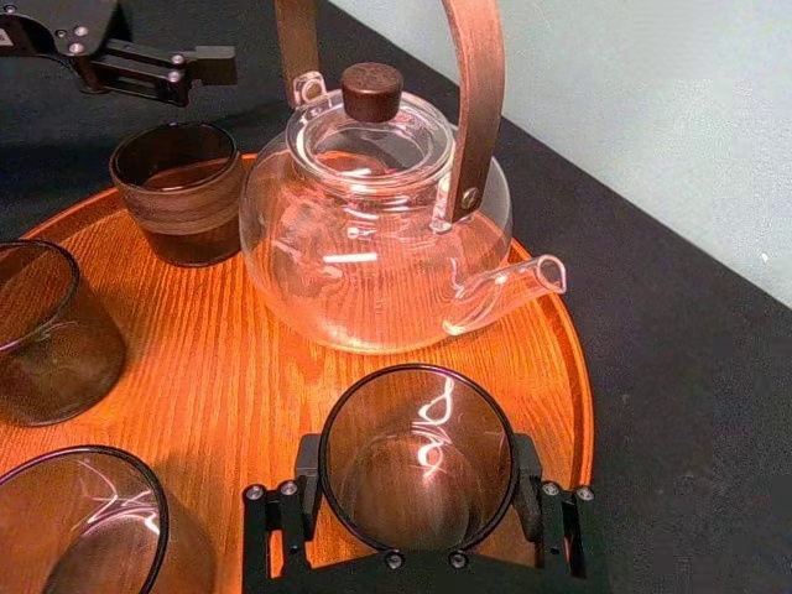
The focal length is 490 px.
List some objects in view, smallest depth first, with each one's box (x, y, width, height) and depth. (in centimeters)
1. clear glass teapot: [240, 42, 326, 311], 21.0 cm
2. round wooden tray: [0, 189, 593, 404], 24.1 cm

